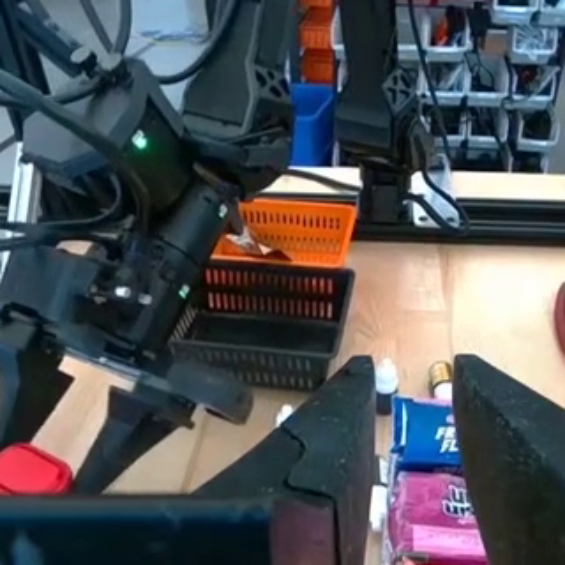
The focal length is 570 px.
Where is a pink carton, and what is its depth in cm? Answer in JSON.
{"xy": [433, 530], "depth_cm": 23.1}
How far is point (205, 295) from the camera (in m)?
0.522
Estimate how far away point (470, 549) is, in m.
0.224
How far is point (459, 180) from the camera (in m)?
0.744
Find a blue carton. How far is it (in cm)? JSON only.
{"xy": [426, 445], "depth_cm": 26.0}
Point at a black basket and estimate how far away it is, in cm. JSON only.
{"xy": [260, 327], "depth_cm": 51.6}
